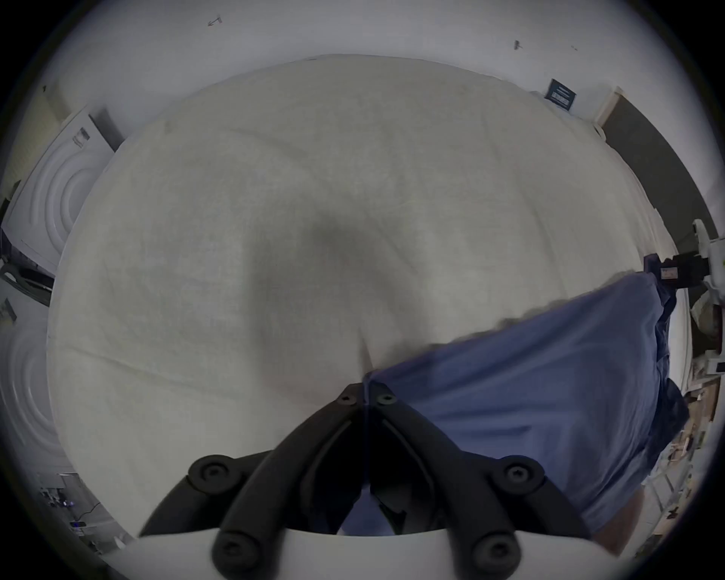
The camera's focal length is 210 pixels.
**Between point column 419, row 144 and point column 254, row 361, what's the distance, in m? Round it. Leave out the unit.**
0.23

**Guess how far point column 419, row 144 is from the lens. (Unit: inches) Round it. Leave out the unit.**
7

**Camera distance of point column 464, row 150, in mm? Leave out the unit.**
178

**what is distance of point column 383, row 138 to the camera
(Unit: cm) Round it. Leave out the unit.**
18

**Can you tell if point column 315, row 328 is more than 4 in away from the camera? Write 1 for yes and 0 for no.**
1

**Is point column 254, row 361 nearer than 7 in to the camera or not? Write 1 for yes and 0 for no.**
1

